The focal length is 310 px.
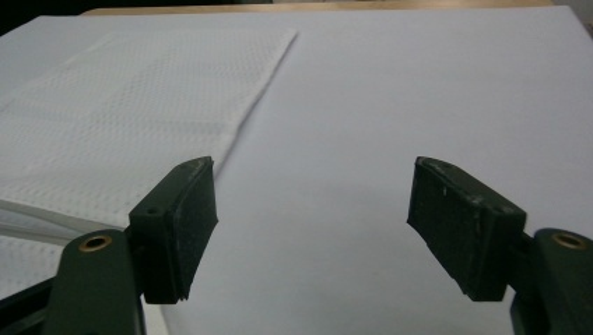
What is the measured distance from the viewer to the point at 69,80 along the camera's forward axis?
14.13 inches

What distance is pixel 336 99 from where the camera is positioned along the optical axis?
0.25 meters

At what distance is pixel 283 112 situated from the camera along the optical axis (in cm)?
25.0

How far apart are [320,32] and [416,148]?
0.21 m

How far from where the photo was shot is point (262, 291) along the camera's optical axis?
0.15m

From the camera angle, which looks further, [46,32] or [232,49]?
[46,32]

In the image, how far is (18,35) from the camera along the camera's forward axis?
0.53 meters

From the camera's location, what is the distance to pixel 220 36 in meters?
0.38

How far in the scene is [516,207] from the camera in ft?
0.22

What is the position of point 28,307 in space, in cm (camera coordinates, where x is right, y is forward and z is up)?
(-5.0, 5.7, -2.7)

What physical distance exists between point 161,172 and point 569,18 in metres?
0.40

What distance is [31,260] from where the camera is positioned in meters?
0.18

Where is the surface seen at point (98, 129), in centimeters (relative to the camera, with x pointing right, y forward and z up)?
(-17.8, 27.2, 3.4)

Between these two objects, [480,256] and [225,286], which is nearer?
[480,256]

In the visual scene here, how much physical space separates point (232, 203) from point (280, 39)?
0.761ft

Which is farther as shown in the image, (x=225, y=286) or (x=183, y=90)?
(x=183, y=90)

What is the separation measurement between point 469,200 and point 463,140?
0.15 m

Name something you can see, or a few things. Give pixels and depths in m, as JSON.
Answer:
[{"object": "bag", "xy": [127, 105], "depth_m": 0.294}]
